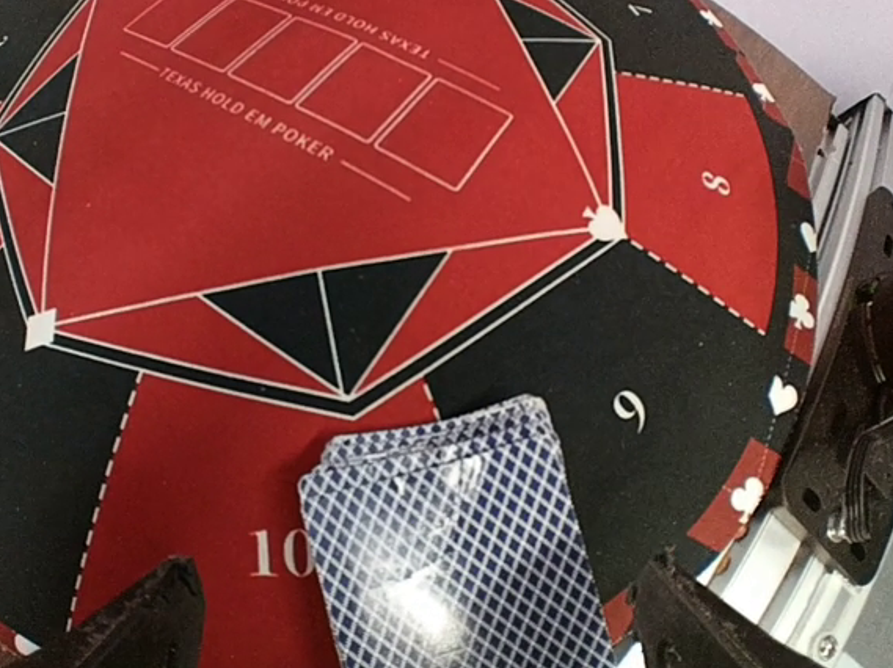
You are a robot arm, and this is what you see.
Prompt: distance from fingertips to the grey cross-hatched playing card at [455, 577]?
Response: 0.020 metres

